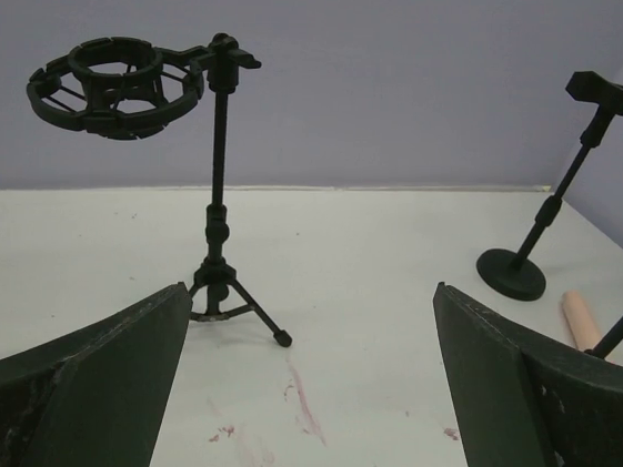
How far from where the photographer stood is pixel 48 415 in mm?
77

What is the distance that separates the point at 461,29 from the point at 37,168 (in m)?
0.695

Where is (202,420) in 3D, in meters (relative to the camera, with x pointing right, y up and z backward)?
(-0.104, -0.180, -0.416)

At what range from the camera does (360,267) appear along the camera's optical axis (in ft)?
2.094

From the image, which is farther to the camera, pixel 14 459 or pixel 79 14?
pixel 79 14

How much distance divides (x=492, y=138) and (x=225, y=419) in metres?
0.739

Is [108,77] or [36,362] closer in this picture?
[36,362]

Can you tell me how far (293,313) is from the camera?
0.545 metres

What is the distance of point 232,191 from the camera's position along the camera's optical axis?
741 millimetres

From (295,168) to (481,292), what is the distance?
1.236 feet

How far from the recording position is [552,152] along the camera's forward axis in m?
0.947

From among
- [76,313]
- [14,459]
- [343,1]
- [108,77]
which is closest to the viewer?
[14,459]

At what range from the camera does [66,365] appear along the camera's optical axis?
0.084 metres

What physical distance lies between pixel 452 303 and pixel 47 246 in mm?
576

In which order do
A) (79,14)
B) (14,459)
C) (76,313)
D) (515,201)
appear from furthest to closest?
1. (515,201)
2. (79,14)
3. (76,313)
4. (14,459)

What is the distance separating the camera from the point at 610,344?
1.138 ft

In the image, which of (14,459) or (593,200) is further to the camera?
(593,200)

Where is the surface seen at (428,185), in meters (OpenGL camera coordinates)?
(0.242, 0.098, -0.893)

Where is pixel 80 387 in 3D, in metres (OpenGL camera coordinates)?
(-0.046, -0.031, -0.087)

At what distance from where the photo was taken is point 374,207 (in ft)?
2.560

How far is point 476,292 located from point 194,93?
0.521 m

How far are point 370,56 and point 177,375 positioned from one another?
54.5 cm

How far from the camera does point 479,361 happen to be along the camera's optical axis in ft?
0.344
